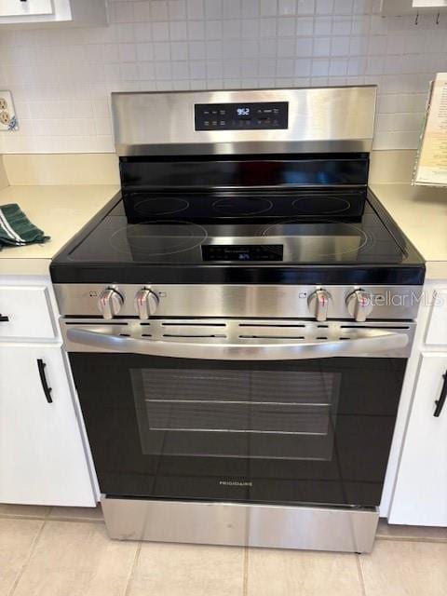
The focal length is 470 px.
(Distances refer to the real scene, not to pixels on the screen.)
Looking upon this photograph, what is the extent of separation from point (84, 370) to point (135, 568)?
65 cm

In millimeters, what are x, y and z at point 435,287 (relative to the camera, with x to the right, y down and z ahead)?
(465, -24, 1028)

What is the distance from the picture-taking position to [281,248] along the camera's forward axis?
1069 mm

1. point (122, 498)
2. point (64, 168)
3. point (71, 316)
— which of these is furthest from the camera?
point (64, 168)

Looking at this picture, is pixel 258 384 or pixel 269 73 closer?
pixel 258 384

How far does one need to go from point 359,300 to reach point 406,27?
91cm

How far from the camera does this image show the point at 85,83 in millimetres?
1501

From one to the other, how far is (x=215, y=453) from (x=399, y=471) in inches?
19.5

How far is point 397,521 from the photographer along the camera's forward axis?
134 centimetres

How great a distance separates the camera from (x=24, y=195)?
1.55 m

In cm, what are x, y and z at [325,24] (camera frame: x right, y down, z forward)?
(30, -80, 137)

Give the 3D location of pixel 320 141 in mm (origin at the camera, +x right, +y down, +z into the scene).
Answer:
(292, -471, 1404)

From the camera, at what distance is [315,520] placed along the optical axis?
51.3 inches

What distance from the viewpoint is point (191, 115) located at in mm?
1402

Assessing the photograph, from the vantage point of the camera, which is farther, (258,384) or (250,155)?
(250,155)

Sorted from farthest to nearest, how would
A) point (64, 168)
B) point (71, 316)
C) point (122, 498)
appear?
1. point (64, 168)
2. point (122, 498)
3. point (71, 316)

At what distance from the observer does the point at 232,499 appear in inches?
51.3

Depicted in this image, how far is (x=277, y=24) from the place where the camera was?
54.2 inches

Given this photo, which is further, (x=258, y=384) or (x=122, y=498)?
(x=122, y=498)

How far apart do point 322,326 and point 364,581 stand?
80cm

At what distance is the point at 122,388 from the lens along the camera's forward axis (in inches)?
45.3

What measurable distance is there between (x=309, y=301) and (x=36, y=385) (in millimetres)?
748

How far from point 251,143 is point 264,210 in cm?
24
